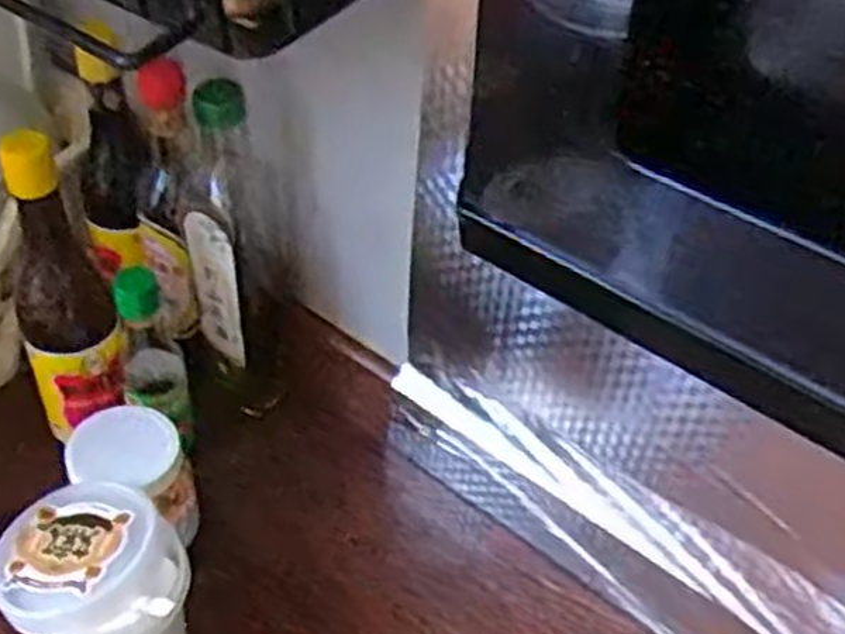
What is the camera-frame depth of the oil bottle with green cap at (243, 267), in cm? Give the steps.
Edges: (205, 79), (266, 413)
True size across the line of sight ≈ 23.8 cm
Apparent size = √((266 − 205)² + (413 − 79)²) = 340 px
Focal length ≈ 1020 px
Distance = focal length × true size / apparent size = 1020 × 23.8 / 340 = 71.4 cm
